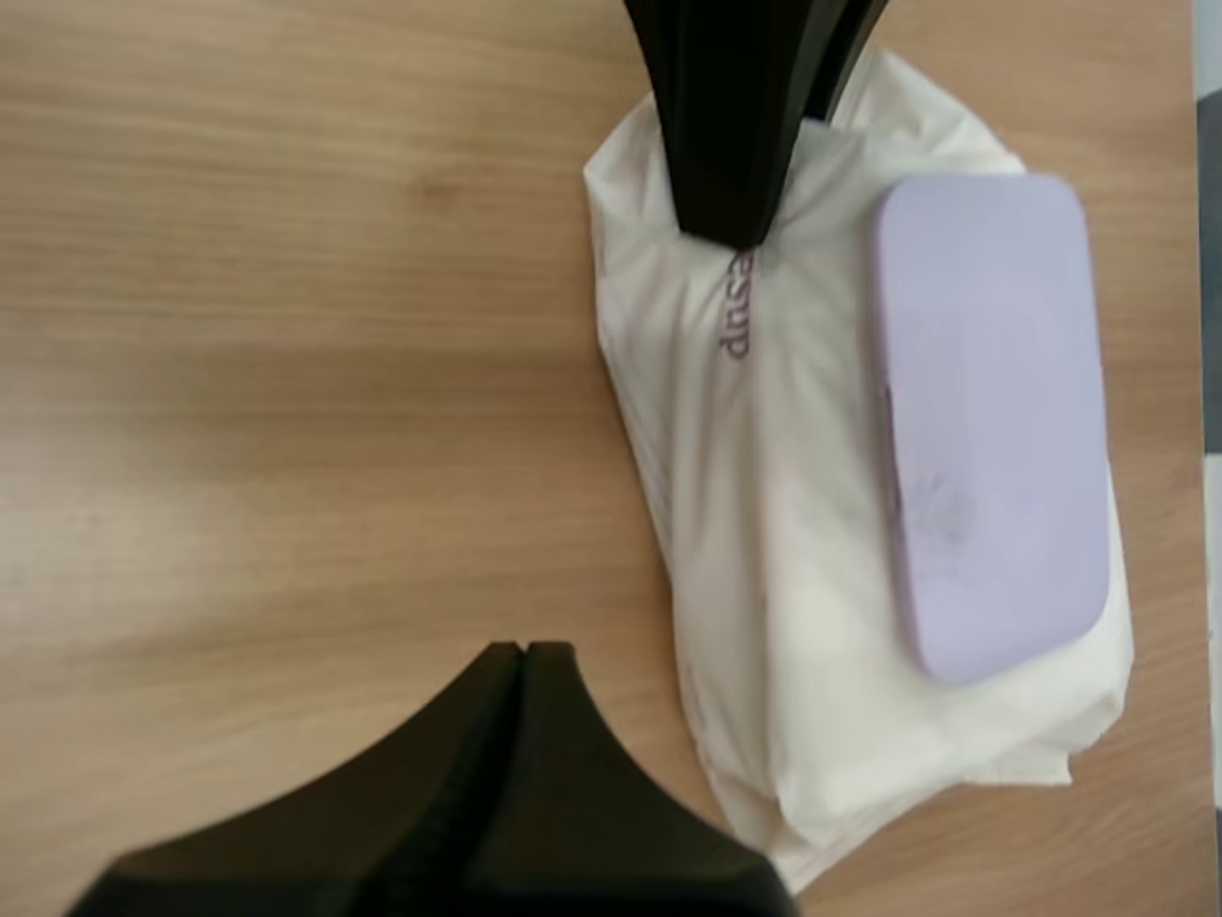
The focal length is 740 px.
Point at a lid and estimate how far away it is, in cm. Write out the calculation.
Position in the image: (993, 421)
Opposite edges: (967, 174), (1012, 665)
Apparent size = sqrt((1012 - 967)**2 + (665 - 174)**2) = 493 px
Physical size ~ 11.6 cm
Depth = focal length * physical size / apparent size = 740 * 11.6 / 493 = 17.4 cm
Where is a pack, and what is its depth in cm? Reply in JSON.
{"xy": [800, 514], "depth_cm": 16.5}
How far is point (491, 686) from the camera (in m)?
0.10
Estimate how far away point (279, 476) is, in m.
0.19
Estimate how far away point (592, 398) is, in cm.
21.7
